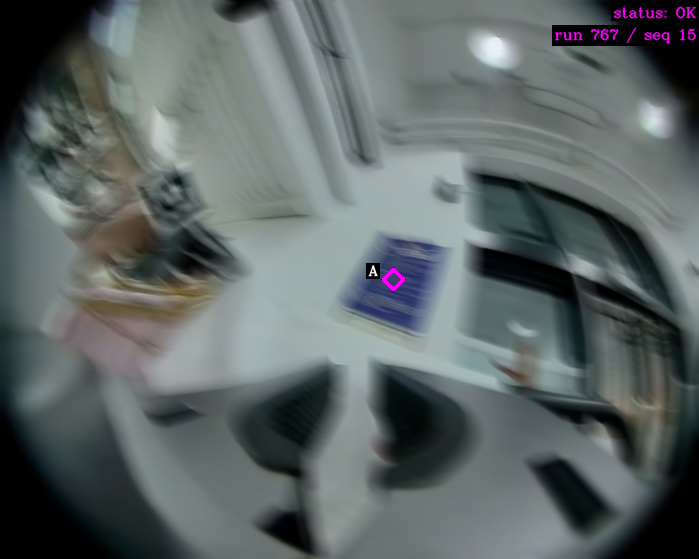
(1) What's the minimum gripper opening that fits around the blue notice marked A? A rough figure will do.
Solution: 28 cm.
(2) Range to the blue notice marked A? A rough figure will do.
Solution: 68 cm.
